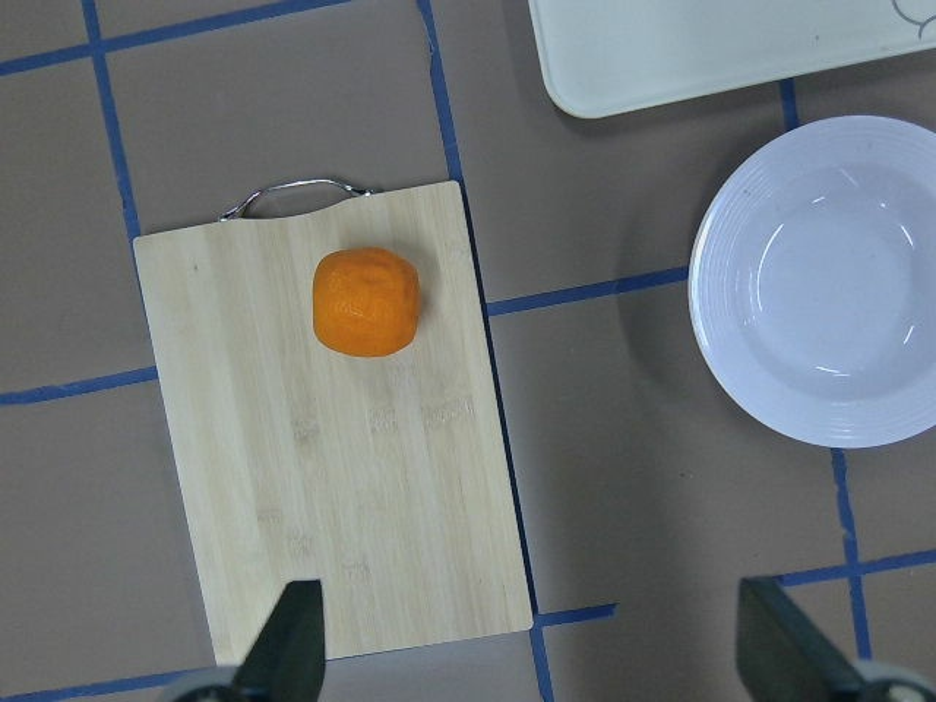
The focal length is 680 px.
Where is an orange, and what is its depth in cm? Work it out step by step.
Location: (366, 288)
Edges: (366, 247), (366, 356)
Size in the image = 356 − 247 = 109 px
Real size ≈ 7.0 cm
Distance = focal length × real size ÷ size in the image = 680 × 7.0 ÷ 109 = 43.7 cm
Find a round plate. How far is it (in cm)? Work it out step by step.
Location: (813, 263)
Edges: (812, 123), (812, 442)
Size in the image = 442 − 123 = 319 px
Real size ≈ 21.5 cm
Distance = focal length × real size ÷ size in the image = 680 × 21.5 ÷ 319 = 45.8 cm
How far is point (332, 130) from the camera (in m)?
0.491
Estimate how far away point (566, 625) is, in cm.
51.4
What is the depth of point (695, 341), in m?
0.496
